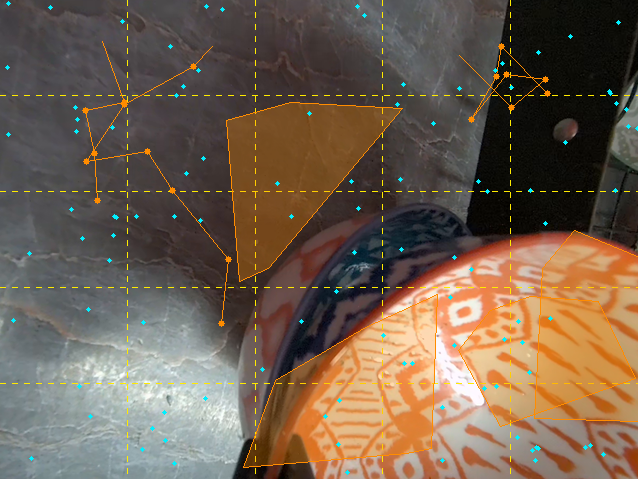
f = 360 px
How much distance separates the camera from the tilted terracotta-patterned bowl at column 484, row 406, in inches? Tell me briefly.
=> Depth: 6.1 inches.
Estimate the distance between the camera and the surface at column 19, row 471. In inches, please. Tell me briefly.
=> About 4.7 inches from the camera.
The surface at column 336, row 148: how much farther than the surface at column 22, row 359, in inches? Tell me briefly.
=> By about 2.2 inches.
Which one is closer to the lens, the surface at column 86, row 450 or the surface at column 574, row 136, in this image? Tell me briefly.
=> The surface at column 86, row 450, I think.
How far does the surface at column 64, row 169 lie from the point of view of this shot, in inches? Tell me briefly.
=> Approximately 4.5 inches.
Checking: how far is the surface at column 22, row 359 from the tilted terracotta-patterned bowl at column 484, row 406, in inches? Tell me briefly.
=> That's roughly 7.0 inches.
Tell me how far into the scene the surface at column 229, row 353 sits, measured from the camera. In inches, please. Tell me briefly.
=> I'd say 6.2 inches.
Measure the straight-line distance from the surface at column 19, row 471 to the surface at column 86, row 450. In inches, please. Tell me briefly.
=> Somewhere around 0.9 inches.
